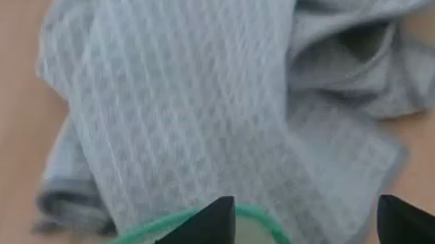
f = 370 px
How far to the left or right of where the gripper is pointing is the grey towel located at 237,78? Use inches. 1.0 inches to the left
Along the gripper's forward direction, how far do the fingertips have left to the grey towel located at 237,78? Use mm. roughly 54 millimeters
